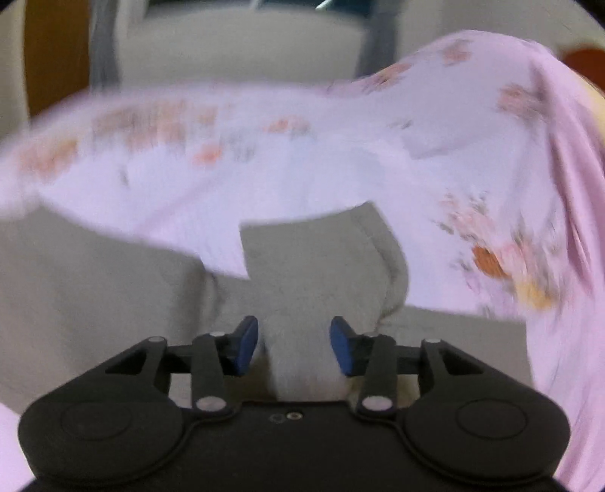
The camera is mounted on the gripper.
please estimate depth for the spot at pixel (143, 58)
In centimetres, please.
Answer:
Around 133.5 cm.
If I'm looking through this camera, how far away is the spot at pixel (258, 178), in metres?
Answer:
0.338 m from the camera.
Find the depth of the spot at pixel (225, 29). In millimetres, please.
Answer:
The spot at pixel (225, 29) sits about 1314 mm away.
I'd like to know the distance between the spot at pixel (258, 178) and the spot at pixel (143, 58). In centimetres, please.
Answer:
roughly 188.3 cm
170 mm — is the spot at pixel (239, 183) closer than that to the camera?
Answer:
No.
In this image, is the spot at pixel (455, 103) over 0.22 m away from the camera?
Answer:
Yes.
